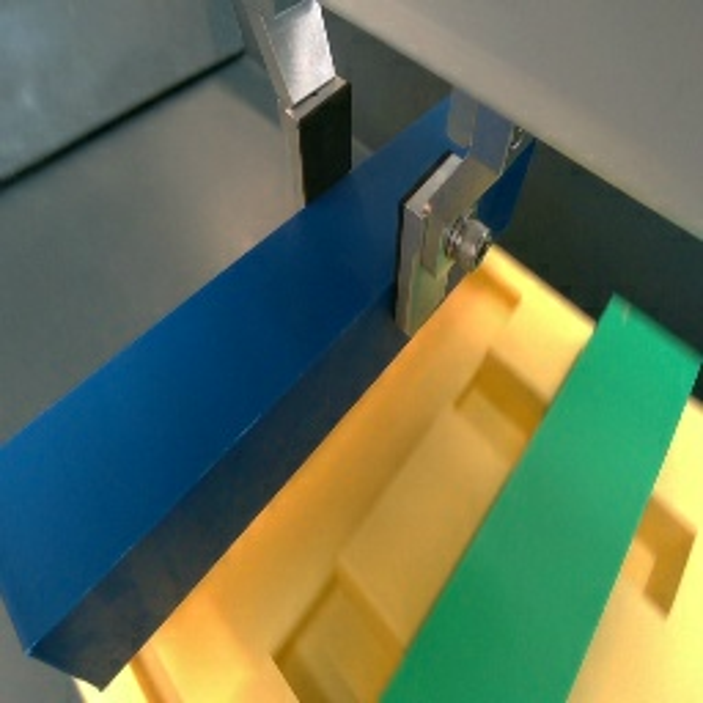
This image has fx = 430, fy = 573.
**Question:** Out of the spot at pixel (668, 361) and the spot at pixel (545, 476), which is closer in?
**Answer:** the spot at pixel (545, 476)

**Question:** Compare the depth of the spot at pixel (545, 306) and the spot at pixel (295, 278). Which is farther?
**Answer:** the spot at pixel (545, 306)

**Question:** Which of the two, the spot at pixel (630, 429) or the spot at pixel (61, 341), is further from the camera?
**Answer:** the spot at pixel (61, 341)

